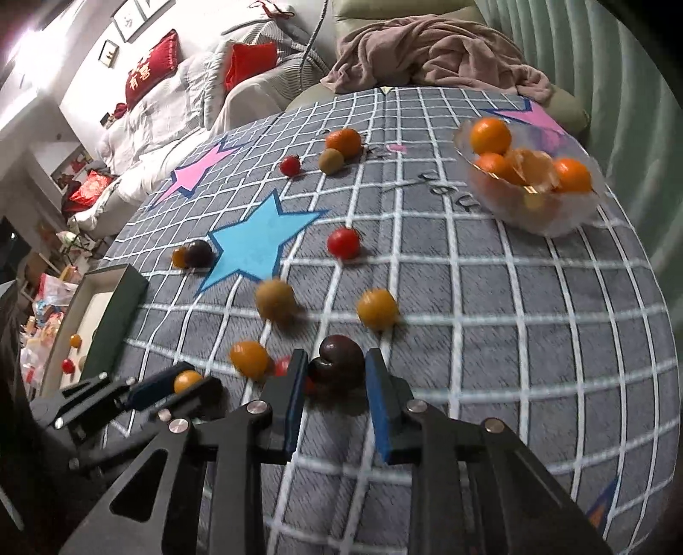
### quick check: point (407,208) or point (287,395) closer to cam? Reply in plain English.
Point (287,395) is closer.

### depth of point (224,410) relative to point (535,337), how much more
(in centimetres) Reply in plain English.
2.9 cm more distance.

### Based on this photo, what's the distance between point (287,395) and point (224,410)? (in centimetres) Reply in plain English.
Around 8.8 cm.

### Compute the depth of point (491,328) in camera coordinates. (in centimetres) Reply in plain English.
Roughly 12.6 cm.

